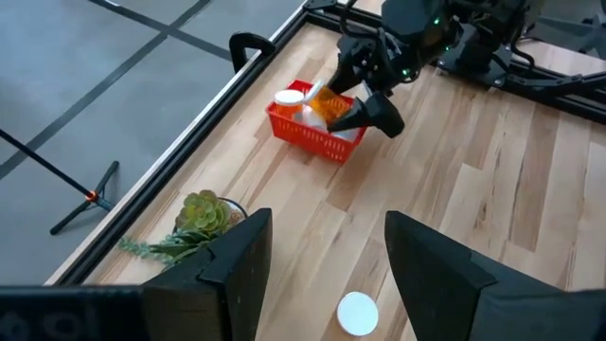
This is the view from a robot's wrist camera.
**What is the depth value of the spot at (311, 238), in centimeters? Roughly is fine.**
45 centimeters

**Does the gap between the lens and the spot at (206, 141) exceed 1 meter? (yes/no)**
No

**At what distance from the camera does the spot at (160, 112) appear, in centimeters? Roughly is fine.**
165 centimeters

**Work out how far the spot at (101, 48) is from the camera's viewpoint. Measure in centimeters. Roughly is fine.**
190 centimeters

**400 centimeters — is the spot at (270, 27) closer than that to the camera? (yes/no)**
Yes

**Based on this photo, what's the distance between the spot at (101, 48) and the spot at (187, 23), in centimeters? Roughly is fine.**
56 centimeters

